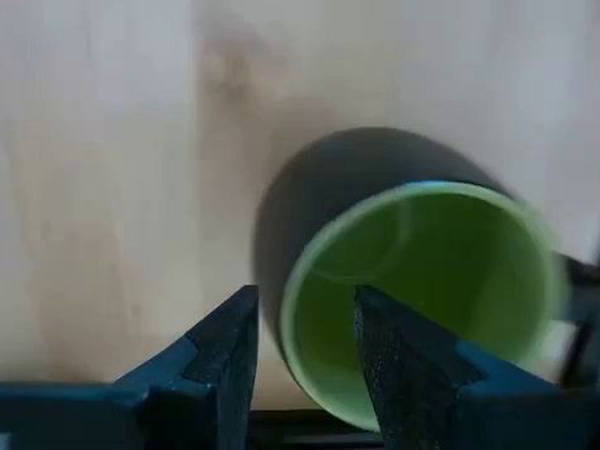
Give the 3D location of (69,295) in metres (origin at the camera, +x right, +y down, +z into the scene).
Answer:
(-0.126, 0.039, 0.210)

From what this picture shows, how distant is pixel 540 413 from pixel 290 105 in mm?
171

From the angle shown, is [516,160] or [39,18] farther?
[516,160]

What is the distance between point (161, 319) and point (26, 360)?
83 millimetres

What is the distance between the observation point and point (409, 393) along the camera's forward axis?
74mm

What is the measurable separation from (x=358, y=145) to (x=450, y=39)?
6.3cm

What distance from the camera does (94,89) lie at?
17.9cm

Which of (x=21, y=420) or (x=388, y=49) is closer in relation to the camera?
(x=21, y=420)

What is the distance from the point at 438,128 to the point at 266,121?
0.280ft

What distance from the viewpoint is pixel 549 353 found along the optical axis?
266mm

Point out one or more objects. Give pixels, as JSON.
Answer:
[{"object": "green-lined mug", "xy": [413, 300]}]

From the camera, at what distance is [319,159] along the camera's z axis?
20.3 cm

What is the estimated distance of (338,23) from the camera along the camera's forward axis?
0.606 feet

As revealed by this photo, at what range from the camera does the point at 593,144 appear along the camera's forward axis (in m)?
0.222

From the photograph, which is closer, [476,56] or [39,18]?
[39,18]

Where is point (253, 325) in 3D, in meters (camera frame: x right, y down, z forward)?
(-0.010, 0.022, 0.087)

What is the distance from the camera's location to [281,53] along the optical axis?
0.608ft

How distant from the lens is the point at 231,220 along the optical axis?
0.684 ft
